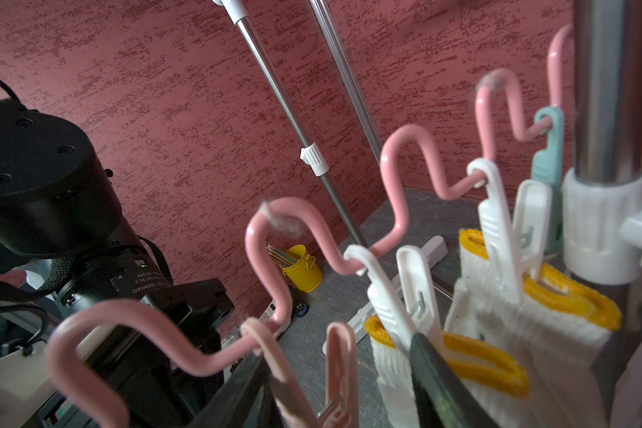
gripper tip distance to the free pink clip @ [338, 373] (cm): 1.0
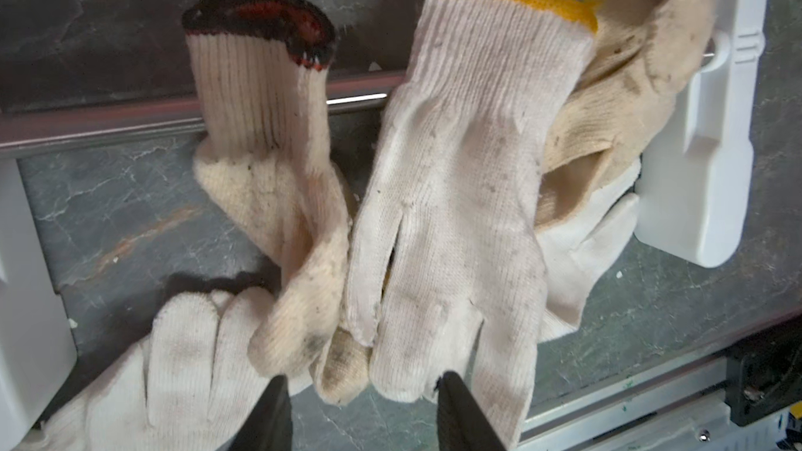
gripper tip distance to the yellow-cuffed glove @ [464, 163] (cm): 9.7
